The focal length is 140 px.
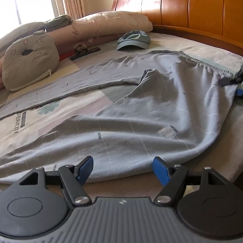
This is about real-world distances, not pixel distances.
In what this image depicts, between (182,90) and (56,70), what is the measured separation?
0.539 meters

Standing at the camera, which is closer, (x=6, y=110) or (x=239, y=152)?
(x=239, y=152)

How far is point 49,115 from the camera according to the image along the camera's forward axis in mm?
298

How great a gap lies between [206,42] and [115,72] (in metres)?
0.673

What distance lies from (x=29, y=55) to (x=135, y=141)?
64.7 centimetres

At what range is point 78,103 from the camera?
313 millimetres

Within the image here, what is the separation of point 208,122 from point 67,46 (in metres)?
0.799

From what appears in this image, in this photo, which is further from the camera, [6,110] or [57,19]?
[57,19]

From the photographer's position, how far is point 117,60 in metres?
0.473

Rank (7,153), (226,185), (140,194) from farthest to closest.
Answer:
(7,153), (140,194), (226,185)

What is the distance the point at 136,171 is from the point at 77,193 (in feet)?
0.365

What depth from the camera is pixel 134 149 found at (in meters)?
0.194

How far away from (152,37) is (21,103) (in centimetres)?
81.8

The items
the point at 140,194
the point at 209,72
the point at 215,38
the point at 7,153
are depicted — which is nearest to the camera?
the point at 140,194

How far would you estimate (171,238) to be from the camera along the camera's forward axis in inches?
1.36

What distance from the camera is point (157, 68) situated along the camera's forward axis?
37.4 centimetres

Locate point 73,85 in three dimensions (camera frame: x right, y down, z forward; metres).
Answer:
(-0.143, -0.107, 0.389)

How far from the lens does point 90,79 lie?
39.4 centimetres

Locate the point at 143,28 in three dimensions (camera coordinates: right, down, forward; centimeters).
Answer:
(15.3, -67.3, 83.5)

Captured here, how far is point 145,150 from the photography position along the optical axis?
0.190 meters

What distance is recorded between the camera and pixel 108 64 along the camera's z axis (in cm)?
45.7

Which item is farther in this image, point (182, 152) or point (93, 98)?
point (93, 98)

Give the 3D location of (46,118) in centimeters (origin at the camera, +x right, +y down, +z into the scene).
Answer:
(-17.3, -0.7, 29.2)
